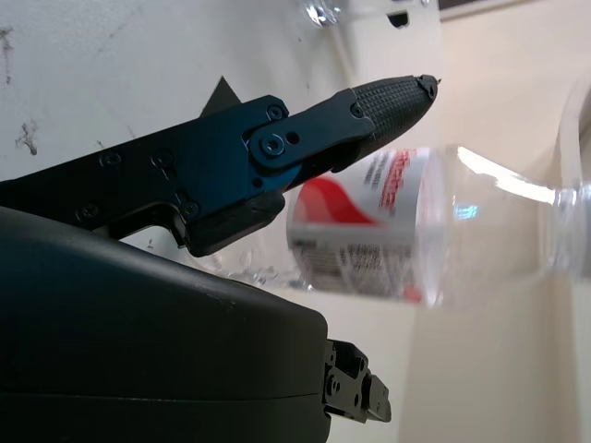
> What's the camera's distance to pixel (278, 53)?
Around 24.3 cm
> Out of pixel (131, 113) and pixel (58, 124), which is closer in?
Pixel (58, 124)
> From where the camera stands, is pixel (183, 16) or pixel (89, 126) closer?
Pixel (89, 126)
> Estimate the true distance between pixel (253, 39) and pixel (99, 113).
Around 11.9 cm
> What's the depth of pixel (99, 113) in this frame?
Around 13.2 cm
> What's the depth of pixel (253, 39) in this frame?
Around 21.7 cm
